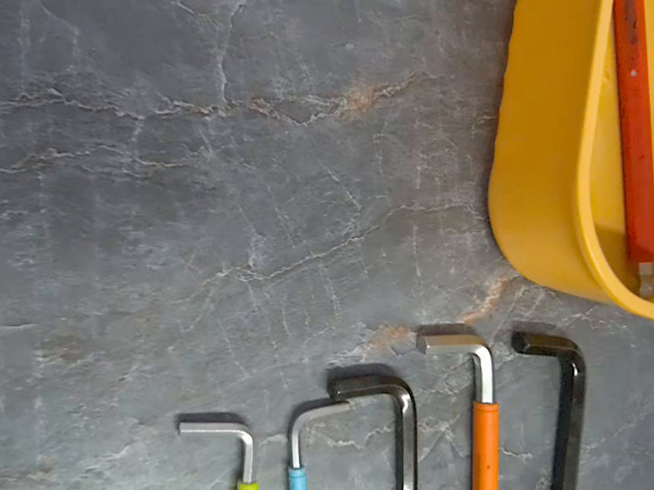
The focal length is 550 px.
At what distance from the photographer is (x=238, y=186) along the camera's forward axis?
0.22 m

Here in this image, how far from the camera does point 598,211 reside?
0.30m

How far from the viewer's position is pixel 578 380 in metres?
0.29

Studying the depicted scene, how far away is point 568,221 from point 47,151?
19.3cm

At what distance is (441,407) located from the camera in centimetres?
26.2

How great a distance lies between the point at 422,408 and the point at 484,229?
0.09 metres

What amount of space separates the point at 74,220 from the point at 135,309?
1.44 inches

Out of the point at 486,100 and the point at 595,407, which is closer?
the point at 486,100

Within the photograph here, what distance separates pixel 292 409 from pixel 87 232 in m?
0.10

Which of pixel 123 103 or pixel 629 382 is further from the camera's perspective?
pixel 629 382

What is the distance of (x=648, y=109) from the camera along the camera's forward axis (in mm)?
305

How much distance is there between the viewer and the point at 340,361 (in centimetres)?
23.8

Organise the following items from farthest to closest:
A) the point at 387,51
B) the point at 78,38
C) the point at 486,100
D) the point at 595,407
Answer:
the point at 595,407 → the point at 486,100 → the point at 387,51 → the point at 78,38

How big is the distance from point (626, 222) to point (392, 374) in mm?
160

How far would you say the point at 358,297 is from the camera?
24.3 centimetres

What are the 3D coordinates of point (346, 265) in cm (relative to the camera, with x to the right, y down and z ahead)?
(0.8, 0.9, 24.0)

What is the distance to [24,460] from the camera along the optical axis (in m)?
0.18

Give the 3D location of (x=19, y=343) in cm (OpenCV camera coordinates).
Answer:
(-10.6, 3.2, 18.3)

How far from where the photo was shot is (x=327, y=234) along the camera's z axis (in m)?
0.24

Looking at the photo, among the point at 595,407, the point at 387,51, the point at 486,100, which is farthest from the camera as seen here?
the point at 595,407

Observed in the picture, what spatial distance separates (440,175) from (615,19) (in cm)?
13.7

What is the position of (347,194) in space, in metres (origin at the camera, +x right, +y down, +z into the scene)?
(0.008, -0.020, 0.242)

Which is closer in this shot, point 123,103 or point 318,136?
point 123,103
